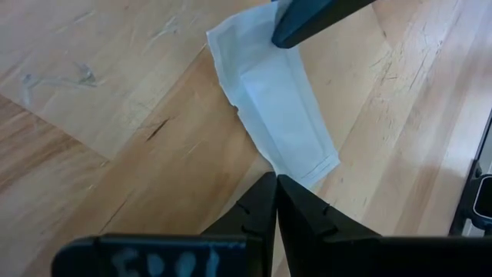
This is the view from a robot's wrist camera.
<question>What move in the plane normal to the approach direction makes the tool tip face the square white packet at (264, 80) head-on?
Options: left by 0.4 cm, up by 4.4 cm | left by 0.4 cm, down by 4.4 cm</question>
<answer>left by 0.4 cm, up by 4.4 cm</answer>
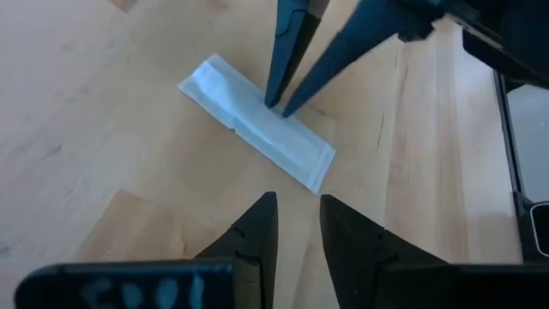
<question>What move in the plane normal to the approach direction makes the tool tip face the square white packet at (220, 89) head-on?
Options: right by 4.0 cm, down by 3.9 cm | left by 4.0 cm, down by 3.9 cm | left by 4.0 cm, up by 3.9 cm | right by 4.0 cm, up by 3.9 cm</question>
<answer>left by 4.0 cm, up by 3.9 cm</answer>
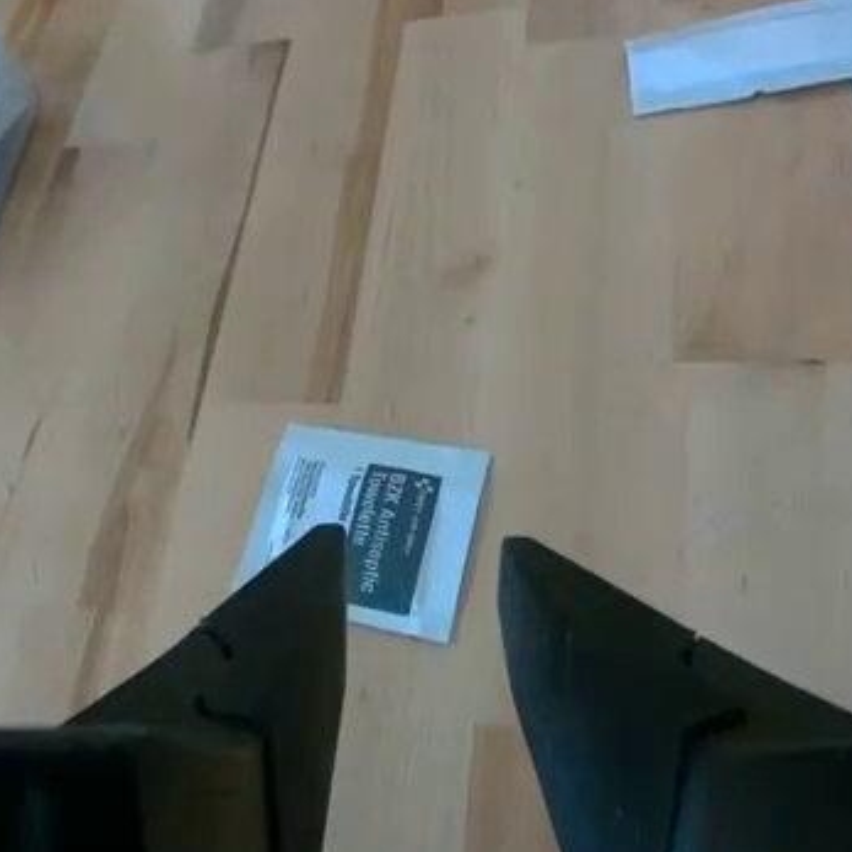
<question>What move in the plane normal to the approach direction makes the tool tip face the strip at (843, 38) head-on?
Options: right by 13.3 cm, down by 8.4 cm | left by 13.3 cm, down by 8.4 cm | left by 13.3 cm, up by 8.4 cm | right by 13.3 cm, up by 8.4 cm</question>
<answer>right by 13.3 cm, up by 8.4 cm</answer>
